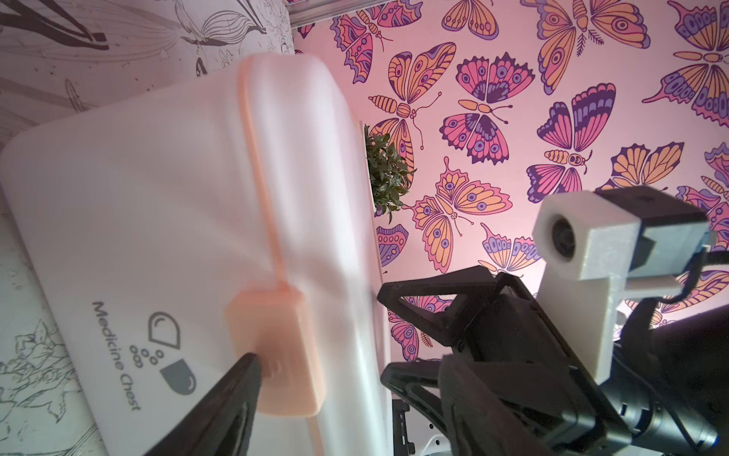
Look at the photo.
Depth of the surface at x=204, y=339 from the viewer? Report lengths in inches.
Roughly 4.3 inches.

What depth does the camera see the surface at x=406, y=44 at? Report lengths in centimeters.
Roughly 60.6 centimeters.

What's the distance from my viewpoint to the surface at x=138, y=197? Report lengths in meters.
Roughly 0.097 meters.

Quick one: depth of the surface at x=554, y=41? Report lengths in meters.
Roughly 0.563 meters.

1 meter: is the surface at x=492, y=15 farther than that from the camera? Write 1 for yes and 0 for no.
0

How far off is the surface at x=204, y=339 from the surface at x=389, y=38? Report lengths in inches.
Roughly 27.4 inches.

